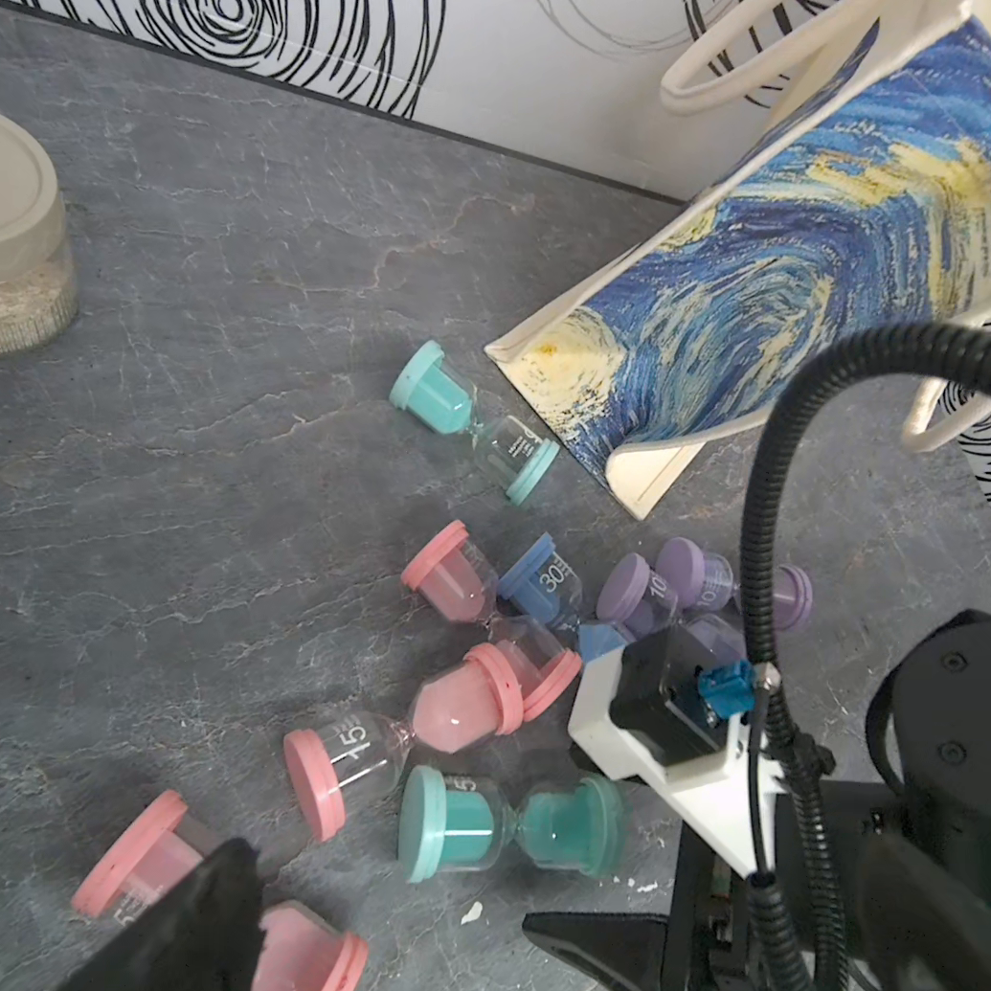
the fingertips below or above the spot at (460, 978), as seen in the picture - above
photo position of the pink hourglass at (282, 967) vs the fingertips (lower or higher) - lower
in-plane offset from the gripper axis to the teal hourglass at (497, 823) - left 28 millimetres; down 172 millimetres
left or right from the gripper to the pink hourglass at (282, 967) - left
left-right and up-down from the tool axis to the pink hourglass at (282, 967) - left 103 millimetres; down 168 millimetres
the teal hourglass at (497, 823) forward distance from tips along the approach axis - 137 millimetres
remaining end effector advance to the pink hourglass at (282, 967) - 77 millimetres
